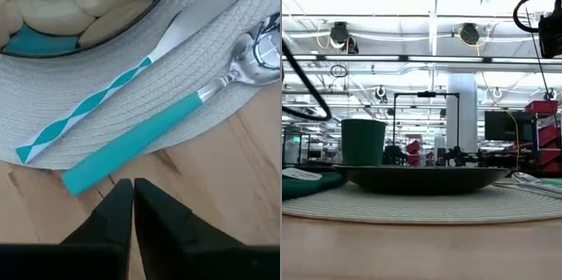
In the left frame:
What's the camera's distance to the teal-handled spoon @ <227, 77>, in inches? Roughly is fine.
7
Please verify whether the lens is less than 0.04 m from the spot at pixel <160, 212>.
No
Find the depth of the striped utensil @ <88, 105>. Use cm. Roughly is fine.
18
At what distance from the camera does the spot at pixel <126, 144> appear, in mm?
182
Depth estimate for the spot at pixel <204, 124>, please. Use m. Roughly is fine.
0.19
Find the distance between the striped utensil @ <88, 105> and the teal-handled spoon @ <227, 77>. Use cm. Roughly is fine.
10
